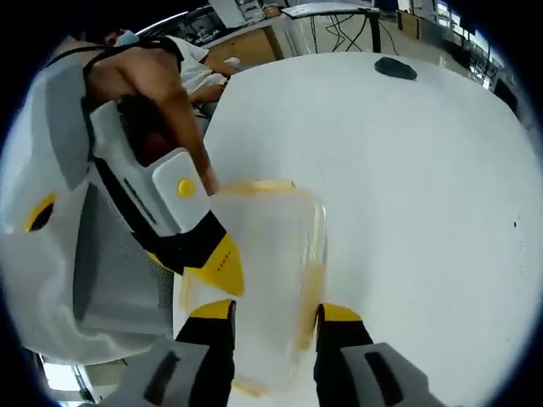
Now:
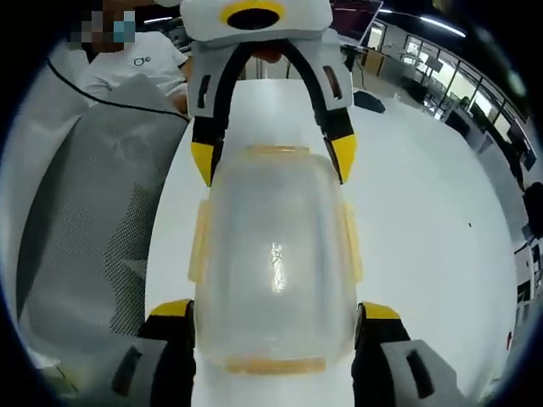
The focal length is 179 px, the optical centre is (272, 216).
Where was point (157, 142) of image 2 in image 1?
hidden
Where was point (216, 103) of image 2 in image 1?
moved
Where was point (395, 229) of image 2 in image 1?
[412, 227]
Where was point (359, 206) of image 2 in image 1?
[368, 198]
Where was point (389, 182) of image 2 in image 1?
[413, 167]
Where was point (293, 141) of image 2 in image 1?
[303, 127]
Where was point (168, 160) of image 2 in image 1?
hidden
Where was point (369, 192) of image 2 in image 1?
[384, 180]
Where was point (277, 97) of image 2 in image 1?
[292, 79]
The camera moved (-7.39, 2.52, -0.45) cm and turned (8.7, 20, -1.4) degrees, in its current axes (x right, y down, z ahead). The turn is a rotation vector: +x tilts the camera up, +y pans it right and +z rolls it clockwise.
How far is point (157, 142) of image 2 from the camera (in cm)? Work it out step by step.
Same point in image 1: hidden, so can't triangulate
Depth by eye ≈ 24.9 cm
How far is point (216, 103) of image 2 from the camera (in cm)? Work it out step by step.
Same point in image 1: it moved, so can't triangulate
Depth by eye ≈ 10.9 cm
